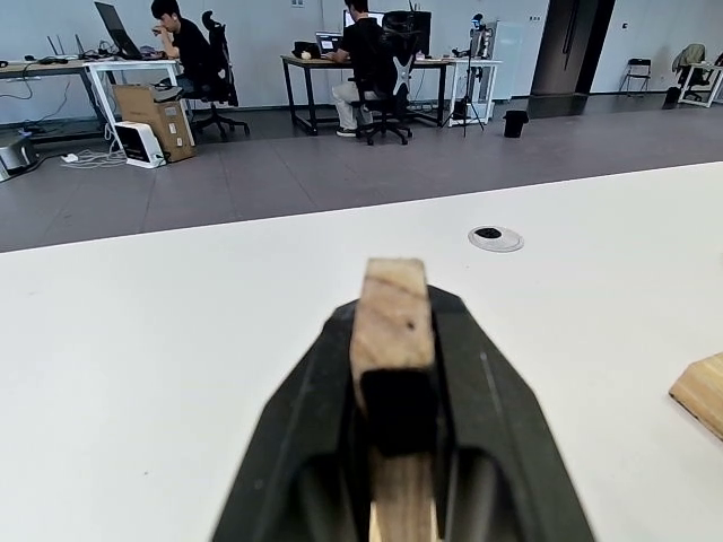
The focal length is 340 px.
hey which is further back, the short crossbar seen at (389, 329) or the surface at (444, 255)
The surface at (444, 255) is further away.

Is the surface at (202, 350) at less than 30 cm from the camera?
Yes

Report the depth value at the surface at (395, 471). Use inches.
It's 2.7 in away.

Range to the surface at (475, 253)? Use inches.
Roughly 13.6 in from the viewpoint.

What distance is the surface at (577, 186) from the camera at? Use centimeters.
49.5 cm from the camera.

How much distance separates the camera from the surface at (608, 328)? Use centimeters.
The depth is 26.3 cm.

